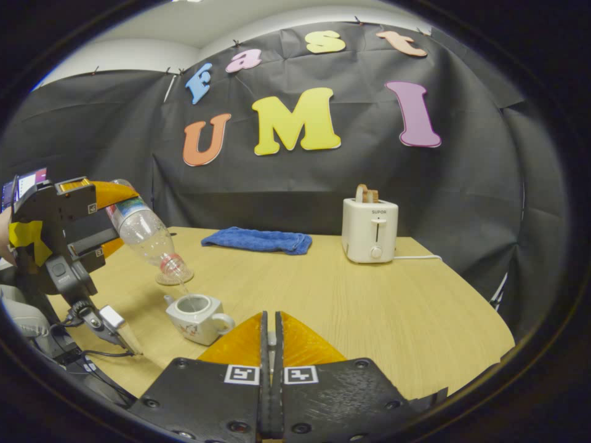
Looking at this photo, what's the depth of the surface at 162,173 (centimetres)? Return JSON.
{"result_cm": 105.2}
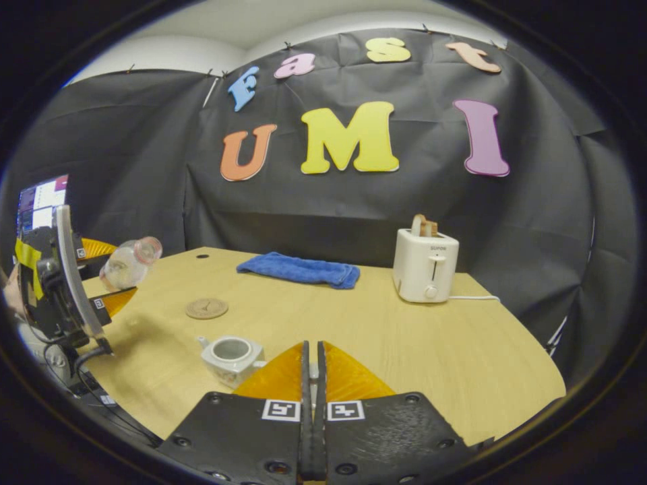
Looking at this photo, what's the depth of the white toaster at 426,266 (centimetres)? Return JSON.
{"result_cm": 45.3}
